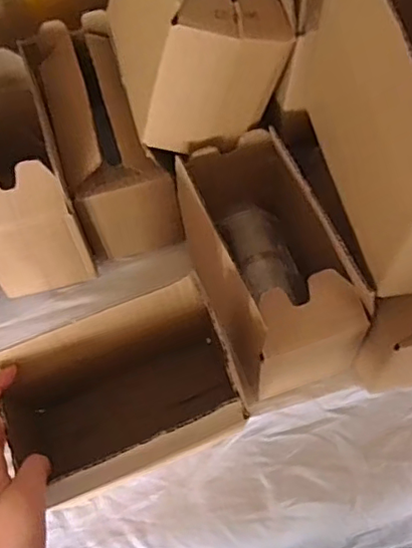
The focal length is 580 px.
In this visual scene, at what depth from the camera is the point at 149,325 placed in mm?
426

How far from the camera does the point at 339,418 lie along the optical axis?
1.748 ft

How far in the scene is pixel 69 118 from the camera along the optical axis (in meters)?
0.560

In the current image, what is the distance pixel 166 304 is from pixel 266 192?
0.596 ft

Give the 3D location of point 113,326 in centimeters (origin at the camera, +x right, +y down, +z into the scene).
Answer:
(-6.8, 3.9, 42.0)

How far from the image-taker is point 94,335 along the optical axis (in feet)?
1.372

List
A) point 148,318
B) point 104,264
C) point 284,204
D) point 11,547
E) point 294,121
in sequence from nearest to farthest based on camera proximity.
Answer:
point 11,547, point 148,318, point 294,121, point 284,204, point 104,264

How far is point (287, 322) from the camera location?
0.460m

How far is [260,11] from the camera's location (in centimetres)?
43.5

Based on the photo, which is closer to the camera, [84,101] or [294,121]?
[294,121]

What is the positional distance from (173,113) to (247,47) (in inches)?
3.05

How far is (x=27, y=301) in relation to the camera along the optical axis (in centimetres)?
60.4

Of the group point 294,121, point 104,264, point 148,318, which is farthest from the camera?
point 104,264

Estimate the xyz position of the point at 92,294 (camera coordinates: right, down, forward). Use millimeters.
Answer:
(-120, 23, 613)

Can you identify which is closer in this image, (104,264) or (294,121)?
(294,121)

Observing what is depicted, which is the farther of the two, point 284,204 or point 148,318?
point 284,204

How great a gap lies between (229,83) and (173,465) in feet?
1.067

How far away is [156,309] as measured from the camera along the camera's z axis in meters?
0.422

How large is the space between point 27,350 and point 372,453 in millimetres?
324

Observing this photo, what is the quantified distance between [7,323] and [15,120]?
207 millimetres

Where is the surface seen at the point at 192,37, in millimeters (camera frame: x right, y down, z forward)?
(-10, -160, 416)

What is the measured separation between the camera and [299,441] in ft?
1.726

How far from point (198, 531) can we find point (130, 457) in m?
0.167
